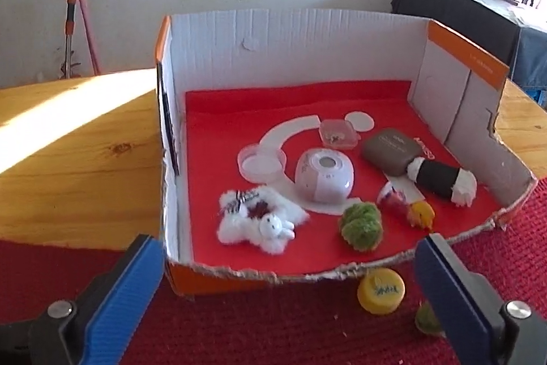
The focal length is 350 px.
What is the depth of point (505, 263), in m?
0.233
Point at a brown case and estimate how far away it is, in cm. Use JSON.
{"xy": [390, 150], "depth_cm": 30.9}
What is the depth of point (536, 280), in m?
0.218
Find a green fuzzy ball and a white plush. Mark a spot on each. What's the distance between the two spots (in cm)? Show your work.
Green fuzzy ball: at (362, 218), depth ~ 22.9 cm
White plush: at (257, 218), depth ~ 23.2 cm
Offset in the image plane ~ 7.1 cm
Depth offset = 23.2 - 22.9 = 0.3 cm
Distance = sqrt(offset in the image plane**2 + depth offset**2) = sqrt(7.1**2 + 0.3**2) = 7.1 cm
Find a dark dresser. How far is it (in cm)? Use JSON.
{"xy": [511, 28], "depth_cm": 81.0}
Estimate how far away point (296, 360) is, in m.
0.175
